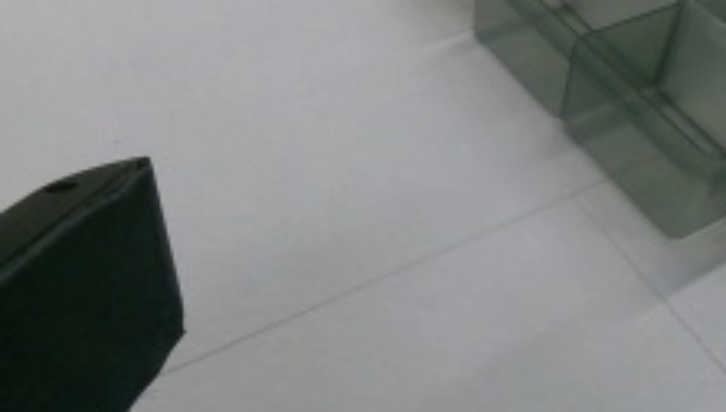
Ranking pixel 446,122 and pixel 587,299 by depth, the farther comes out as pixel 446,122.
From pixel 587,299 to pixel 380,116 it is 0.102 m.
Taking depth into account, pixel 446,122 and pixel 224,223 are 0.086 m apart.
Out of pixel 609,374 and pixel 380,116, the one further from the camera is pixel 380,116.
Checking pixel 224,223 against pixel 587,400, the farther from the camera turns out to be pixel 224,223.
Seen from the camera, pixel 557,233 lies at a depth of 0.225 m.
